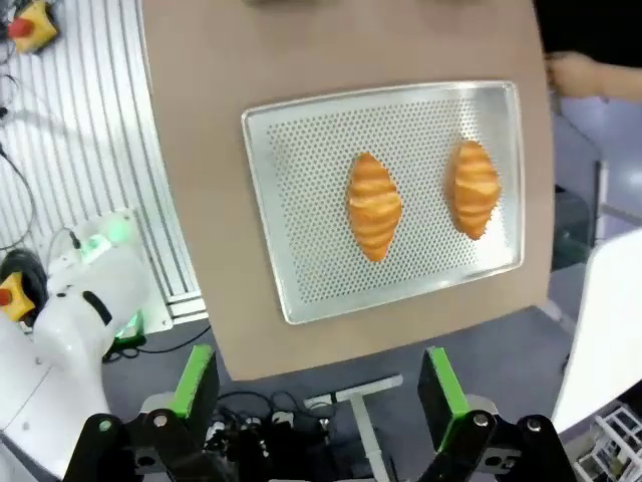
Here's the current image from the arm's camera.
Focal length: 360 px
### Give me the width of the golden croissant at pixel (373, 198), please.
3in wide.

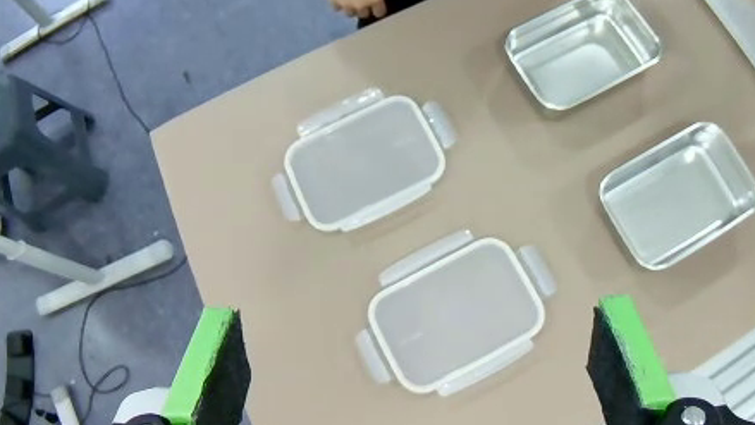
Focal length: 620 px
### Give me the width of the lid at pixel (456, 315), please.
7in wide.

